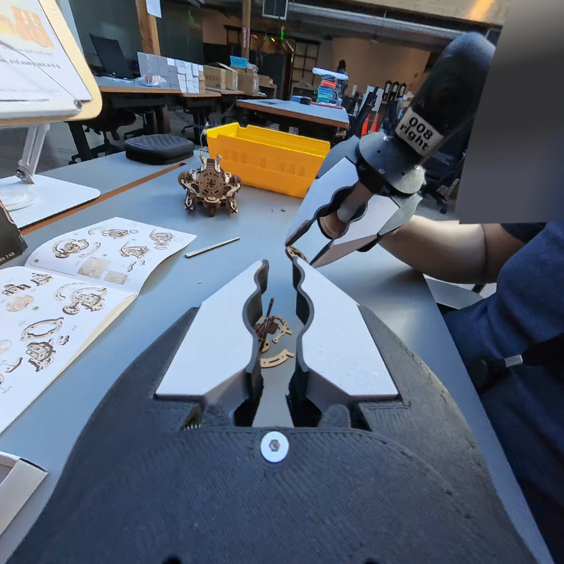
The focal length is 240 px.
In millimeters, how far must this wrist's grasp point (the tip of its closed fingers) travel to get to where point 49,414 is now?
203

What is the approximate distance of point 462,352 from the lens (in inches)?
11.14

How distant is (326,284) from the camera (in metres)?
0.108

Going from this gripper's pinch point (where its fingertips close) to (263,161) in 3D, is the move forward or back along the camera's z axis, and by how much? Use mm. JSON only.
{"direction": "forward", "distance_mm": 394}

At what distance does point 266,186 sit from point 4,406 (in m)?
0.556

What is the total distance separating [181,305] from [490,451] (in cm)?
32.1

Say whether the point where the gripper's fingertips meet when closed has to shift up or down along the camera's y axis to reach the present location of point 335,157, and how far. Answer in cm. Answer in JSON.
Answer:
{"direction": "up", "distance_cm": 9.9}

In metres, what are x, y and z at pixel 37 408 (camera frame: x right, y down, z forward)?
(-0.180, 0.093, 0.174)

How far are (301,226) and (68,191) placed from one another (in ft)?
1.571

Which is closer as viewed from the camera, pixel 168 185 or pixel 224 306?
pixel 224 306

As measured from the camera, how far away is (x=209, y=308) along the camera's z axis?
0.094 meters

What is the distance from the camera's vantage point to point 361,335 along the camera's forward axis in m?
0.082

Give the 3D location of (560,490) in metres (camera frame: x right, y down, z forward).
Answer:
(0.210, 0.157, 0.179)

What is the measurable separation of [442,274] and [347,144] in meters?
0.264

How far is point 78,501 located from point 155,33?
207.01 inches

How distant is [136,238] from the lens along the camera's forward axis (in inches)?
13.52

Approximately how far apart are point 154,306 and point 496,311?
1.268 ft

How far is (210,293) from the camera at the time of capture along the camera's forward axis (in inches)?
11.54

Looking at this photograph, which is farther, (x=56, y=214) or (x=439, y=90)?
(x=56, y=214)

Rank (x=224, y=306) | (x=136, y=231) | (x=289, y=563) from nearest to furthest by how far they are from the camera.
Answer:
(x=289, y=563) → (x=224, y=306) → (x=136, y=231)

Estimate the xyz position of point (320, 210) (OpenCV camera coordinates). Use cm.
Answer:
(3.2, -5.8, 19.3)

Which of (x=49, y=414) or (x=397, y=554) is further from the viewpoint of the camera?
(x=49, y=414)

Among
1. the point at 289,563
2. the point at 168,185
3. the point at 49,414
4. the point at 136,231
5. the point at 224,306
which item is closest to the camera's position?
the point at 289,563

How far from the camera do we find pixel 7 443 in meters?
0.157

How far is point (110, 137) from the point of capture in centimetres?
273.0

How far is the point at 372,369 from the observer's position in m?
0.070

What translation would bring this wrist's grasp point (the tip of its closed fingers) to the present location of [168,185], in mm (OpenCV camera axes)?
(-251, -200, 372)
